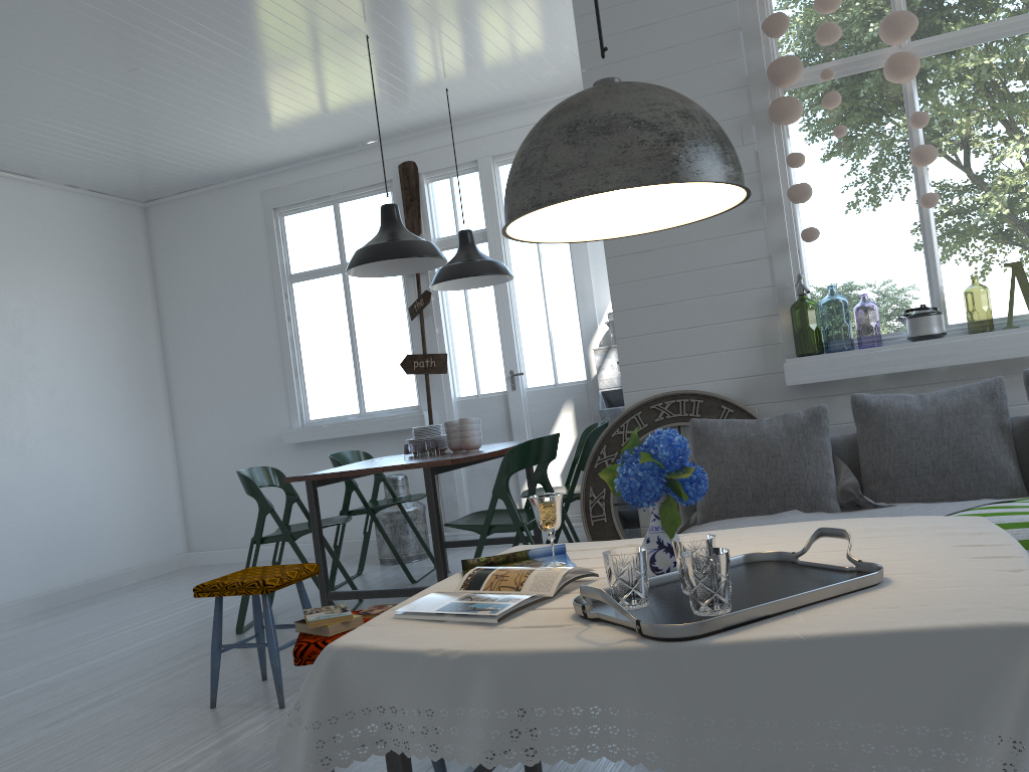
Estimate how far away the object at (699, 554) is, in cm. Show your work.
Edge pixels: (689, 534), (689, 594)
True span ≈ 12.9 cm
Span in the image = 594 − 534 = 60 px
Focal length ≈ 890 px
Distance from the camera = focal length × true span / span in the image = 890 × 12.9 / 60 = 191.3 cm
